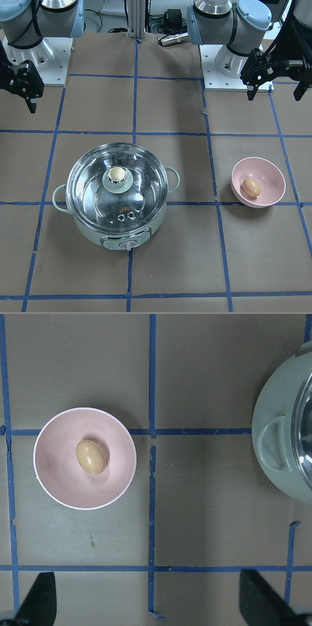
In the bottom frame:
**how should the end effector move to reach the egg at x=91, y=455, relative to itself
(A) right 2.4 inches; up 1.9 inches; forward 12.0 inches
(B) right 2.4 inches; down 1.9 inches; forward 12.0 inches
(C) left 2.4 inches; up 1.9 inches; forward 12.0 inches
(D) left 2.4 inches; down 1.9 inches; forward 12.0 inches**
(C)

